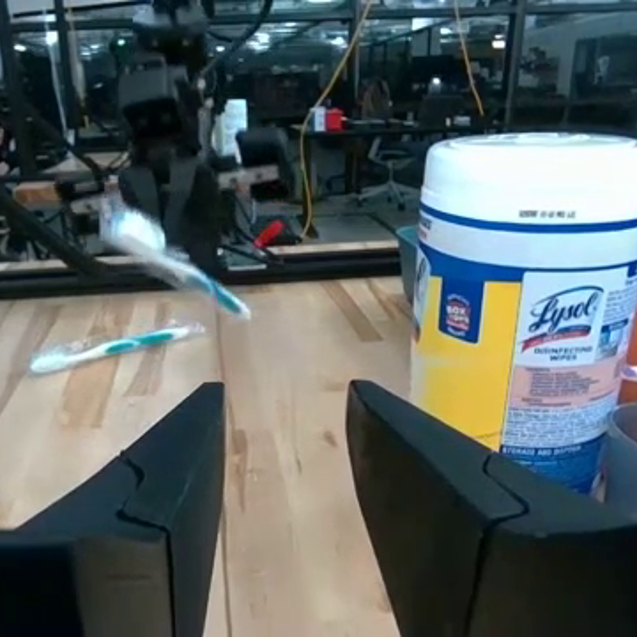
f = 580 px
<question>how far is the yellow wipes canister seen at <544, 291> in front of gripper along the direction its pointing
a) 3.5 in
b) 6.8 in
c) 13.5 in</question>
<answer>a</answer>
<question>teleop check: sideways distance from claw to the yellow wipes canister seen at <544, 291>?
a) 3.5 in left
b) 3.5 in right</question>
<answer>b</answer>
